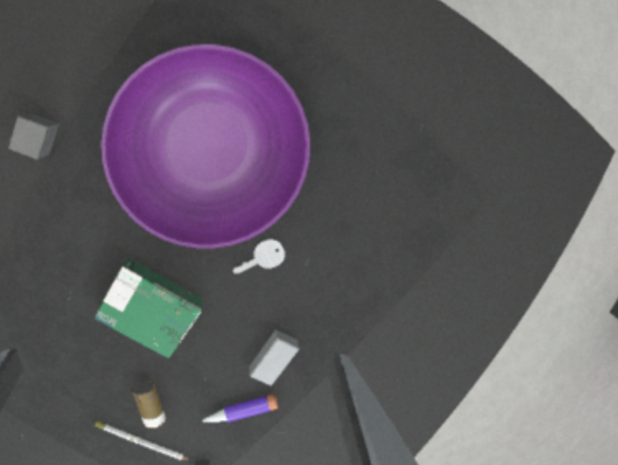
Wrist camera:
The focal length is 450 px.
Measure the straight-line distance from the bowl @ (205, 145) to the cube @ (33, 136). Use a full sentence.

The estimated distance from the cube @ (33, 136) to the bowl @ (205, 145) is 15.0 centimetres.

Is the box @ (149, 309) less than 100 centimetres from the camera? Yes or no?

yes

How long would a straight line from the key @ (264, 256) to the spot at (368, 142) be? Use a full sentence.

Measured in 3D, the distance from the key @ (264, 256) to the spot at (368, 142) is 14.4 centimetres.

